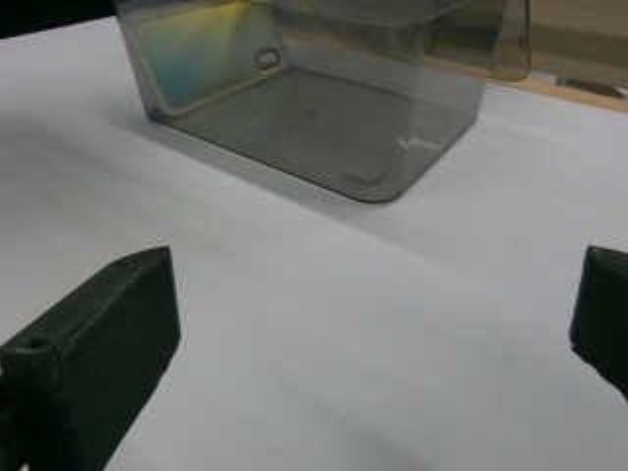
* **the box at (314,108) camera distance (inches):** 9
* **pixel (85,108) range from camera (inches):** 14
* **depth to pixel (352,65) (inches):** 8
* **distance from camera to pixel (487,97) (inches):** 15
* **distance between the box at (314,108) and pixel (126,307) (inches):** 7
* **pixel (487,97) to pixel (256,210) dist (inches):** 10
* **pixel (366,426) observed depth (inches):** 6
